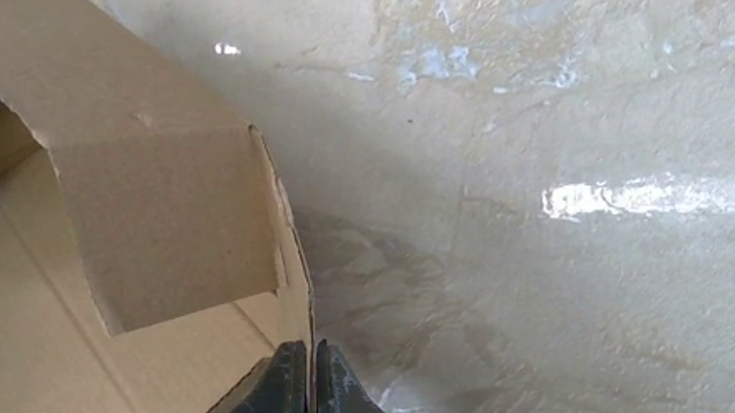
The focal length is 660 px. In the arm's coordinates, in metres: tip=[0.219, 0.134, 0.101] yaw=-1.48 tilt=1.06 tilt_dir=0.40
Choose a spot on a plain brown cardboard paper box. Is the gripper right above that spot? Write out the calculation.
Plain brown cardboard paper box: at (64, 313)
Where the gripper would land: (440, 353)
Offset right in the picture ~ -0.140 m
Offset up in the picture ~ 0.016 m
Picture right, in the arm's axes = (cos(yaw), sin(yaw)) = (cos(-1.48), sin(-1.48)) = (0.091, -0.996)
Picture up, in the arm's axes = (-sin(yaw), cos(yaw)) = (0.996, 0.091)
Move = offset right * picture right + offset up * picture up = -0.140 * (0.091, -0.996) + 0.016 * (0.996, 0.091) = (0.003, 0.141) m
Target = tip + move = (0.219, 0.134) + (0.003, 0.141) = (0.222, 0.275) m
Length of the move = sqrt(0.003**2 + 0.141**2) = 0.141 m
Lined up (within 0.02 m)? 0.141 >= 0.02, so no
